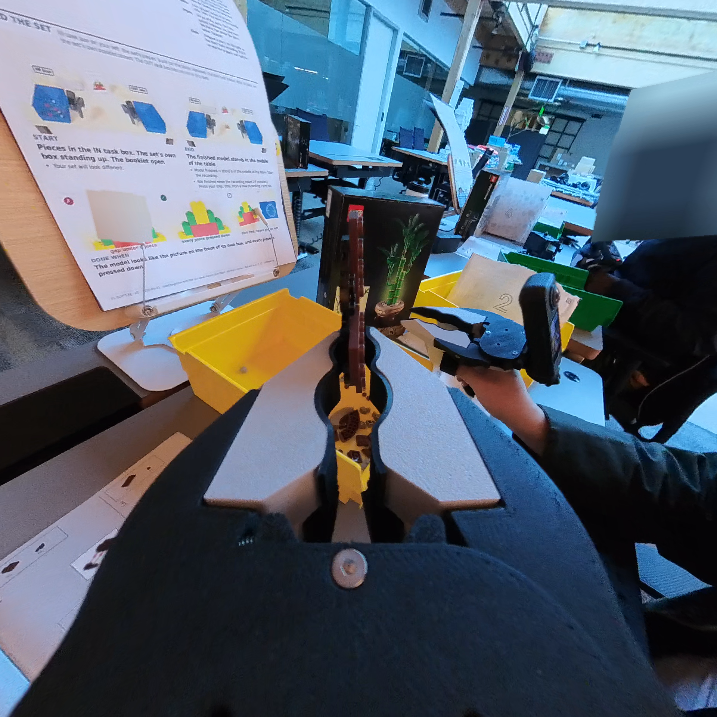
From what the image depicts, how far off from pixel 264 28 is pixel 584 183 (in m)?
4.323

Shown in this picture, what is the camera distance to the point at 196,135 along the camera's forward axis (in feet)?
1.169

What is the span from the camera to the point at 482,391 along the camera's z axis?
0.383 m

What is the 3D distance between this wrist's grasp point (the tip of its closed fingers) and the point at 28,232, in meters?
0.328

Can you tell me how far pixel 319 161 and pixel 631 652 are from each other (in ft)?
9.108

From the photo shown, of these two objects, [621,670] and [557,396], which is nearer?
[621,670]

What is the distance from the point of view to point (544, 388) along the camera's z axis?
2.017 feet

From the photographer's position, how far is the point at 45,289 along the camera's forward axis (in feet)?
0.923

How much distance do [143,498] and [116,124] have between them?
0.399 meters

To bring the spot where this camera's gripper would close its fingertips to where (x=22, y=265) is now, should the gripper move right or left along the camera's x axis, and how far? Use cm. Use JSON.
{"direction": "left", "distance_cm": 29.7}

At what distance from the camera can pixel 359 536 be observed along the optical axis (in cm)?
33.2

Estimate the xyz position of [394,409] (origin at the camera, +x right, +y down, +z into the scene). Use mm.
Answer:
(11, 15, 88)

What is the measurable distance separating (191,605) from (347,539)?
32.3 centimetres

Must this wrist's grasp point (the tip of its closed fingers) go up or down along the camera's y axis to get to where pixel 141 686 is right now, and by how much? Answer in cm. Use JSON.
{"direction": "down", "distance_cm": 5.7}

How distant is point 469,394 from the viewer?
427 millimetres

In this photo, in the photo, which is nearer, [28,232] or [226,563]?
[226,563]

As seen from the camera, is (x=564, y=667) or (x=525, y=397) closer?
(x=564, y=667)

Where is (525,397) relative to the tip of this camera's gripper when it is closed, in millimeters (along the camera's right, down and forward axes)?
(208, 63, 220)

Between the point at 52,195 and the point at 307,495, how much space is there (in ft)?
1.243

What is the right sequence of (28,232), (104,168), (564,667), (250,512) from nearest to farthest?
(564,667) → (250,512) → (28,232) → (104,168)

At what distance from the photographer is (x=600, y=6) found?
3.881 metres

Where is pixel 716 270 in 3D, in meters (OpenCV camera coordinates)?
(0.939, -0.230, 0.788)

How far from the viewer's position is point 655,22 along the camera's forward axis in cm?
439.0

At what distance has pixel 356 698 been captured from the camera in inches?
1.50

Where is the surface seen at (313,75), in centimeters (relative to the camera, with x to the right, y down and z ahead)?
(-67.6, -425.6, 452.0)

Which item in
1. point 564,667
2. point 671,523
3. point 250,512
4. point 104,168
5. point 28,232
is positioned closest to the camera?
point 564,667

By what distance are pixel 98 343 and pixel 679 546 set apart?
0.832m
